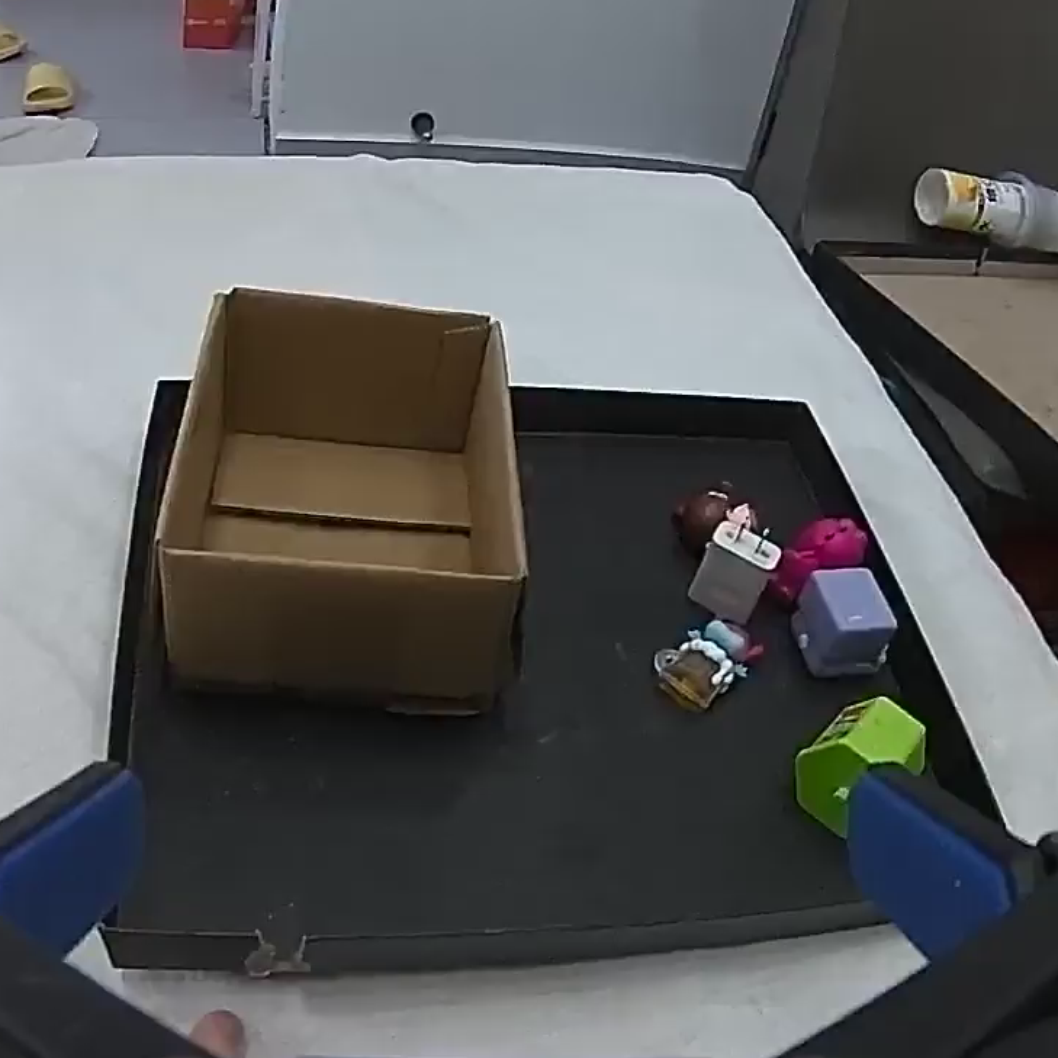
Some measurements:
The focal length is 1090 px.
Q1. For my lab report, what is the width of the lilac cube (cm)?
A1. It measures about 5.3 cm.

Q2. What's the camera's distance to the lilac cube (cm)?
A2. Somewhere near 53.0 cm.

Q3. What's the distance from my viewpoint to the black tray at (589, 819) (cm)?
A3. Roughly 47.2 cm.

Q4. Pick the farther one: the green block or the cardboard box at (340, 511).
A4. The cardboard box is farther.

